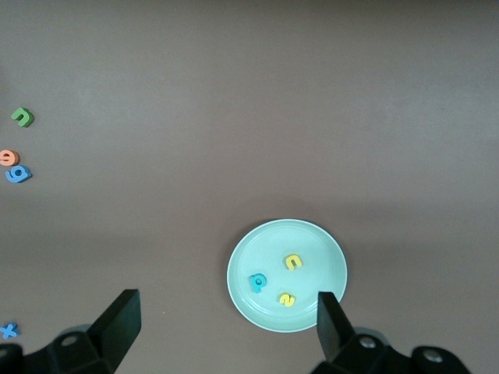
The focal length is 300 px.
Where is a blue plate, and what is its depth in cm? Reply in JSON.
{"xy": [260, 276], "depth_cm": 50.9}
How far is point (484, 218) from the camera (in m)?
0.508
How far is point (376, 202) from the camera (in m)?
0.503
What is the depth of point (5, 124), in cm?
48.0
